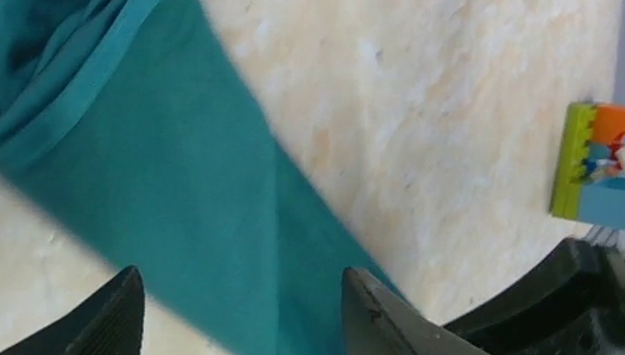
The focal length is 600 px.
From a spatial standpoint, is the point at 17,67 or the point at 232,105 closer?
the point at 17,67

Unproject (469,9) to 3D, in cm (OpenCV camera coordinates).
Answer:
(8.8, -9.6, 36.1)

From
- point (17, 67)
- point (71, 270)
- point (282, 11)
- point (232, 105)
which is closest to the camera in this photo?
point (17, 67)

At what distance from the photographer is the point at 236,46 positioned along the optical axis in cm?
22.7

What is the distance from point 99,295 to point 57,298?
8.2 centimetres

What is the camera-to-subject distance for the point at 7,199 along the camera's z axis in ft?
0.553

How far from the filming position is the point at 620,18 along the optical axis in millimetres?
582

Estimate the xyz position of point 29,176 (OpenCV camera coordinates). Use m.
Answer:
(-0.081, 0.000, 0.165)

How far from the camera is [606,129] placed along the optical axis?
547mm

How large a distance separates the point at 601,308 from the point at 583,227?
0.447m

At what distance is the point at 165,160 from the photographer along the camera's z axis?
0.193 meters

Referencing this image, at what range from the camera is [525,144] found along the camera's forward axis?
1.553ft

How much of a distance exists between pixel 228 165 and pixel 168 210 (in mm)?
29

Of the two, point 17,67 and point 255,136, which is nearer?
point 17,67

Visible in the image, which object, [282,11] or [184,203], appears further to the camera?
[282,11]

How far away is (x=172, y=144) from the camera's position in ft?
0.635

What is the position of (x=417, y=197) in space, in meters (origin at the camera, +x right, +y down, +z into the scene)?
(0.060, 0.012, 0.363)

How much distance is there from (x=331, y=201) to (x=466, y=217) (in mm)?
160

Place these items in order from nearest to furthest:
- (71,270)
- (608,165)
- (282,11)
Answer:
(71,270), (282,11), (608,165)

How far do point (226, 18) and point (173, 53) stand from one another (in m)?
0.038

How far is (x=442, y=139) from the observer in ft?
1.216

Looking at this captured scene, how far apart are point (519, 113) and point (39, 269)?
1.201ft

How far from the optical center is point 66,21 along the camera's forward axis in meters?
0.166
